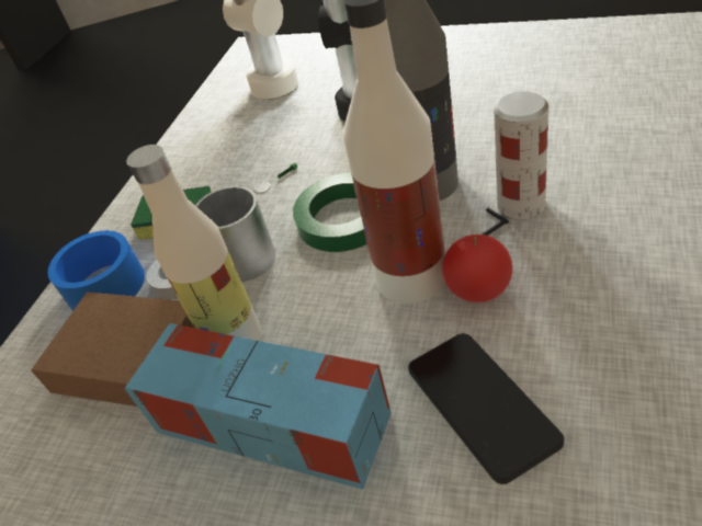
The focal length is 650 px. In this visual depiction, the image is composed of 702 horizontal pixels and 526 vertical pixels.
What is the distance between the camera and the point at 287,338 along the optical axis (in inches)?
26.01

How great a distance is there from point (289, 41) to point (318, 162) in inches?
15.32

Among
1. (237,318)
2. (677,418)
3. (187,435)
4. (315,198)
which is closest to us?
(677,418)

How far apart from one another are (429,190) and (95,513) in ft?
1.321

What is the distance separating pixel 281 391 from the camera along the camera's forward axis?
0.524 meters

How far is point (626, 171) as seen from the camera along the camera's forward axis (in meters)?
0.746

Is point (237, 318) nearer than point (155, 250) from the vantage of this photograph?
No

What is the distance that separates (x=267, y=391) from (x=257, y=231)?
0.744 feet

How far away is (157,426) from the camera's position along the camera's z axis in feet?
1.953

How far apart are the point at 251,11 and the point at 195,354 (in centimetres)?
55.4

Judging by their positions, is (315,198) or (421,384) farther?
(315,198)

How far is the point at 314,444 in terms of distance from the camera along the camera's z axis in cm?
50.0

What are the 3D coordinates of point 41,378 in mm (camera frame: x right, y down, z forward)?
(-307, 115, 646)

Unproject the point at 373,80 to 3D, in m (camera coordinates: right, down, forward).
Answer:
(0.018, -0.144, 0.514)

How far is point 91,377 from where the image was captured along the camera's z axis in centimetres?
61.6

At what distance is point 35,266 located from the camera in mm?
2235

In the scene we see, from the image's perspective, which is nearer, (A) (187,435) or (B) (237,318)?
(A) (187,435)

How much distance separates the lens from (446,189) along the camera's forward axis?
2.502ft

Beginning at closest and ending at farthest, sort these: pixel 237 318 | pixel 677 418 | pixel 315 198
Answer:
1. pixel 677 418
2. pixel 237 318
3. pixel 315 198

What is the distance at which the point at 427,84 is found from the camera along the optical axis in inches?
26.12

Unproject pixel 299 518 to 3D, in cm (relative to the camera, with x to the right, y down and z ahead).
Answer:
(-4.1, 20.5, 52.2)

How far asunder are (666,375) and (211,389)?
15.11 inches

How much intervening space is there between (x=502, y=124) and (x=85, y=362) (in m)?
0.469
